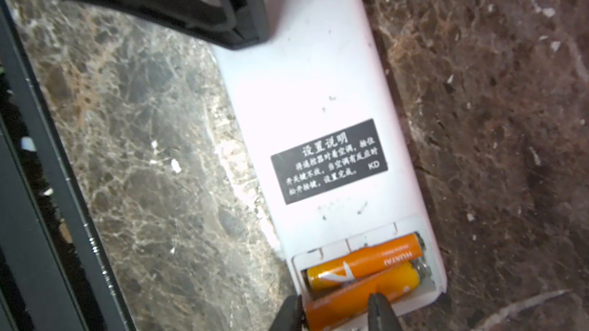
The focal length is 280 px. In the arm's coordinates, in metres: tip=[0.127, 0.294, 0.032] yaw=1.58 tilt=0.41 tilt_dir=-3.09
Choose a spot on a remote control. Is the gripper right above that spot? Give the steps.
Remote control: pixel (326, 100)
Where the gripper would land: (330, 311)
Error right in the image ≈ -0.001 m
Error up in the image ≈ 0.067 m
Image right, in the arm's axes = (cos(yaw), sin(yaw)) = (cos(1.58), sin(1.58)) = (-0.009, 1.000)
Image up, in the arm's axes = (-sin(yaw), cos(yaw)) = (-1.000, -0.009)
Move = error right * image right + error up * image up = -0.001 * (-0.009, 1.000) + 0.067 * (-1.000, -0.009) = (-0.067, -0.002) m
Target = tip + move = (0.127, 0.294) + (-0.067, -0.002) = (0.060, 0.292) m
Length of the move = sqrt((-0.067)^2 + (-0.002)^2) = 0.067 m
Lined up (within 0.02 m)? 0.067 >= 0.02, so no
